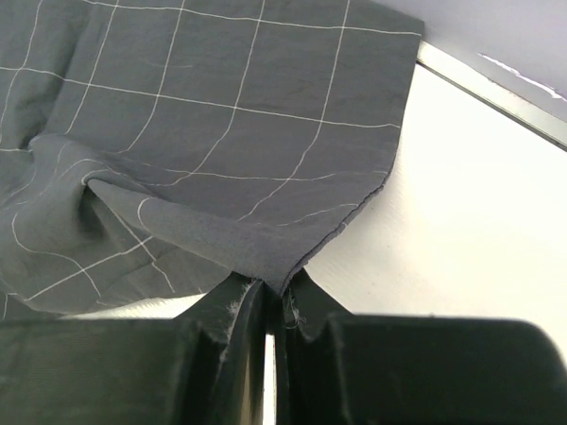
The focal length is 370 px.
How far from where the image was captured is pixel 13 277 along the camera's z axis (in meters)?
0.360

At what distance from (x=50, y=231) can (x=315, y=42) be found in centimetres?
30.9

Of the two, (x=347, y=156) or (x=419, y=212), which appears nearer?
(x=419, y=212)

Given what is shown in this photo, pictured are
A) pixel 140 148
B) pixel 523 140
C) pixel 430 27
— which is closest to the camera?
pixel 523 140

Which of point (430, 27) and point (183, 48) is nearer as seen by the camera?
point (430, 27)

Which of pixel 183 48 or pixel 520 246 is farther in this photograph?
pixel 183 48

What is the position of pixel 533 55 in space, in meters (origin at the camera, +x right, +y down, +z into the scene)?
(0.199, -0.125, 0.294)

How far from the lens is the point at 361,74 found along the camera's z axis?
1.157 feet

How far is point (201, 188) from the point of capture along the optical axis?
357 mm

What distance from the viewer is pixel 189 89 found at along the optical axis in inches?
15.00

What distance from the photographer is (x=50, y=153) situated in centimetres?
38.9

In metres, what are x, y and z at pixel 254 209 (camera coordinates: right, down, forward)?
(-0.027, -0.003, 0.344)

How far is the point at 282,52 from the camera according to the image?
370mm

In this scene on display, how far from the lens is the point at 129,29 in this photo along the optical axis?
0.408 meters

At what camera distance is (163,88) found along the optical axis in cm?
38.7

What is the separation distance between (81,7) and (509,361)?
53.2 centimetres

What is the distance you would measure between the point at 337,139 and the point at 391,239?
104 mm

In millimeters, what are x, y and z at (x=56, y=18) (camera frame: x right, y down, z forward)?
(-265, -227, 422)

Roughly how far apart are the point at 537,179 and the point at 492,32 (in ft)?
0.414

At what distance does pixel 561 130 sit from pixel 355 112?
17.3 centimetres

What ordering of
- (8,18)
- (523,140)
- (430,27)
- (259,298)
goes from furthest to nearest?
(8,18), (430,27), (523,140), (259,298)

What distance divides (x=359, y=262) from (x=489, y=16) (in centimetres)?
22.1

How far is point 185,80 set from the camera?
383mm
